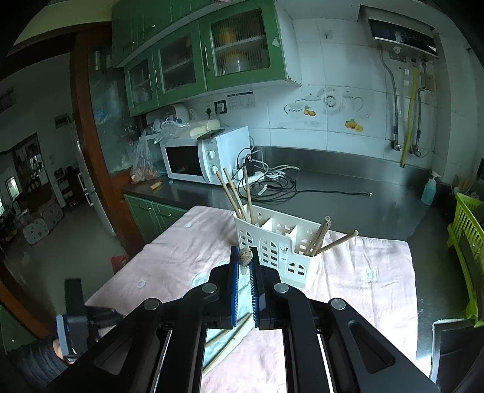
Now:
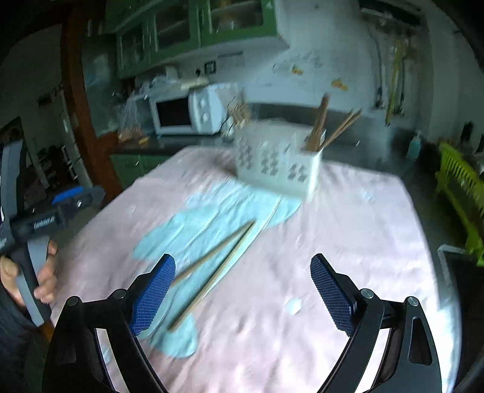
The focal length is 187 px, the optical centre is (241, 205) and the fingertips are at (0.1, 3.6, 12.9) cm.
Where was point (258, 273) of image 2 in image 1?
[248, 361]
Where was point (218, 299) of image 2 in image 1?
[214, 380]
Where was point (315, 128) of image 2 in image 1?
[315, 240]
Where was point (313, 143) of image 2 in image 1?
[311, 250]
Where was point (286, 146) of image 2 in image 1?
[285, 247]
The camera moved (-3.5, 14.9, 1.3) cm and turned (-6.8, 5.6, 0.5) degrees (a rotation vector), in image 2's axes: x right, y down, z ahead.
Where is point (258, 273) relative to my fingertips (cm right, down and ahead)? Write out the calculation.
Same point in image 1: (248, 361)
Lens distortion: too large to triangulate
Depth by eye ≈ 26.1 cm
Right of the camera ≈ 2.5 cm
Down from the camera ≈ 9.9 cm
From the fingertips = (right, down, depth) − fingertips = (2.5, 9.9, 26.1) − (0.1, 3.6, 12.9) = (2.4, 6.3, 13.2) cm
Between the fingers? no
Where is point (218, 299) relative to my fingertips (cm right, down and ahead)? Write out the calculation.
Same point in image 1: (214, 380)
Lens distortion: too large to triangulate
Depth by eye ≈ 23.2 cm
Right of the camera ≈ -3.1 cm
Down from the camera ≈ 12.9 cm
From the fingertips = (right, down, depth) − fingertips = (-3.1, 12.9, 23.2) − (0.1, 3.6, 12.9) = (-3.2, 9.3, 10.3) cm
Between the fingers? no
